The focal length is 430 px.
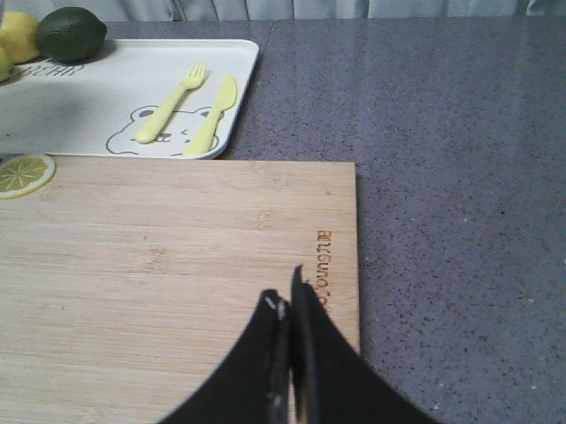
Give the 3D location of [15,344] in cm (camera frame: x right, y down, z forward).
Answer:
(-16.5, 8.9, 27.3)

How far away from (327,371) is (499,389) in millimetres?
225

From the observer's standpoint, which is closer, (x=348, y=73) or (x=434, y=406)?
(x=434, y=406)

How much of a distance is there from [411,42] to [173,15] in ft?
1.210

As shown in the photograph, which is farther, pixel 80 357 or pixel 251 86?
pixel 251 86

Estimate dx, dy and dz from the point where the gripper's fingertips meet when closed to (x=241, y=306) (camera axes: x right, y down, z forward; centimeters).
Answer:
(-2.8, 3.6, 16.5)

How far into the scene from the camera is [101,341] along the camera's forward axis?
0.887 ft

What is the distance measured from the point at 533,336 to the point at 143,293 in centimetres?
25.1

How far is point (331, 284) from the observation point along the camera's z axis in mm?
289

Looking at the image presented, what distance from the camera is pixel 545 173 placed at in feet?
1.257

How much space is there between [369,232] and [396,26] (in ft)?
1.364

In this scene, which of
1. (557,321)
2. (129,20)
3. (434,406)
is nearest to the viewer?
(434,406)

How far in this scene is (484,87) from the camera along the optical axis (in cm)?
49.6

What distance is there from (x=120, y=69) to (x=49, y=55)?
10.0 cm

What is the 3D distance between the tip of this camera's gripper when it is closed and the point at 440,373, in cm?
18.3

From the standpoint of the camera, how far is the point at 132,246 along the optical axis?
0.326 meters

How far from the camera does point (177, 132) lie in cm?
45.9

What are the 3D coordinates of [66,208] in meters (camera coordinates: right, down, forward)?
(-0.176, 0.006, 0.361)

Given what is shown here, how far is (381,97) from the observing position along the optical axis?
0.491m

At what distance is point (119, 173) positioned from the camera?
390 millimetres

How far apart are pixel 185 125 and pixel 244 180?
0.133 m

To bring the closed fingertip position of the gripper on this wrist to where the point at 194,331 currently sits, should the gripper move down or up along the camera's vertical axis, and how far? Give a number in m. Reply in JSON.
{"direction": "down", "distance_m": 0.049}

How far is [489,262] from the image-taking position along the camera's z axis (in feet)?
1.035

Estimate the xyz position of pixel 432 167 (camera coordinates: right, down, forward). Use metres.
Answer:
(0.138, -0.031, 0.396)

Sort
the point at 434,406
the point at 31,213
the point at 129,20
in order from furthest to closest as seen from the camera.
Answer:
the point at 129,20 > the point at 31,213 > the point at 434,406

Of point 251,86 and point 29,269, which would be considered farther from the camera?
point 251,86

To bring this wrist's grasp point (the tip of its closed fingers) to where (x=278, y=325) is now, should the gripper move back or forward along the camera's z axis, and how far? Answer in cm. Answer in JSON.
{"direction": "back", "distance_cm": 2.5}
